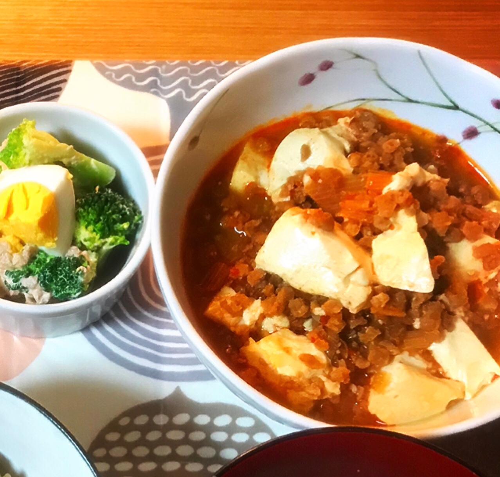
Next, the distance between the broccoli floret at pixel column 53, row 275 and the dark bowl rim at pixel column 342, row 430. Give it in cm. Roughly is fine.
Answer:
Around 14 cm.
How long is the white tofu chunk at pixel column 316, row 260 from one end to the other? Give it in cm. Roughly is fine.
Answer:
Around 5 cm.
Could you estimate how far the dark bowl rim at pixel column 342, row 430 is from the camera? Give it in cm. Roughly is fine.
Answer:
Around 33 cm.
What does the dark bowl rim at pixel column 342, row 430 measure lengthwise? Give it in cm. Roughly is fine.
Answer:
Around 10 cm.
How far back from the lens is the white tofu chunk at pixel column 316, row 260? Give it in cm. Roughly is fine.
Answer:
Around 36 cm.
